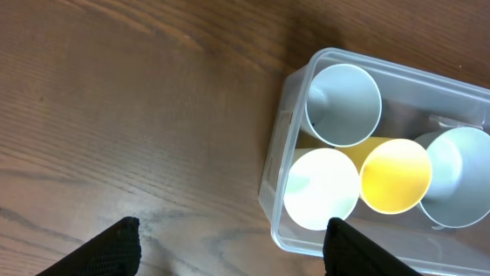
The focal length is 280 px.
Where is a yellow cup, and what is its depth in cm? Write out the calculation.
Pixel: (391, 161)
Endpoints: (375, 137), (410, 208)
Size in the image = √((410 − 375)² + (208 − 137)²) = 79 px
Physical size ≈ 7.6 cm
Depth = focal length × physical size / size in the image = 280 × 7.6 / 79 = 26.9 cm
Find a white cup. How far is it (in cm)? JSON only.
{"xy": [343, 105], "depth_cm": 31.8}
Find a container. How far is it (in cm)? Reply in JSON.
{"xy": [432, 102], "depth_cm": 33.5}
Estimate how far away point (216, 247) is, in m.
0.345
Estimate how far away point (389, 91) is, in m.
0.331
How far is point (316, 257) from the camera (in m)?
0.367
